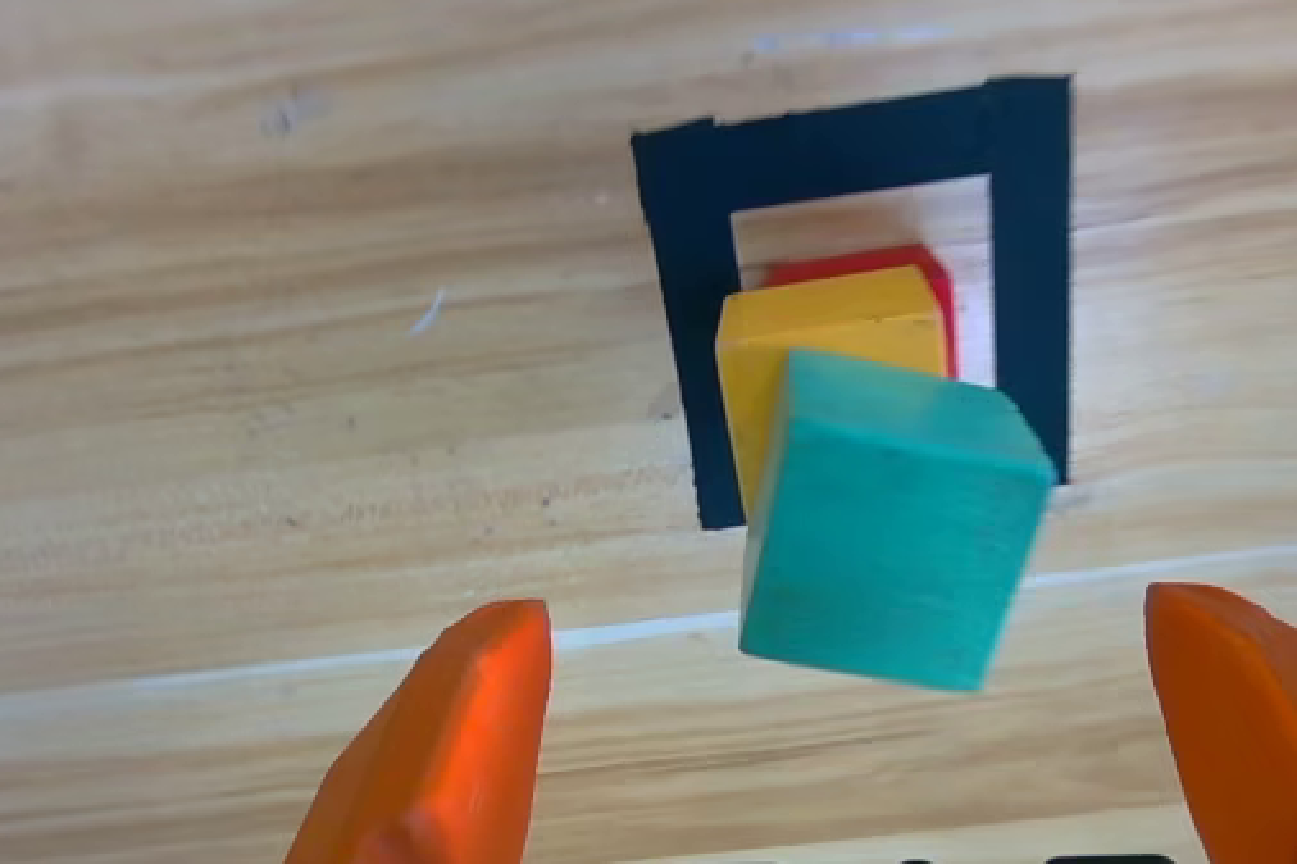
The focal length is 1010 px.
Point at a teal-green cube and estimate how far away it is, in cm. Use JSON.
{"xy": [906, 483], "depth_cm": 14.7}
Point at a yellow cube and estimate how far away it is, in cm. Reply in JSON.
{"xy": [877, 316], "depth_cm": 17.9}
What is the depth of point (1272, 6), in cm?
22.3
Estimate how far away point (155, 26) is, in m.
0.223
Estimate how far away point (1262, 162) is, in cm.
23.8
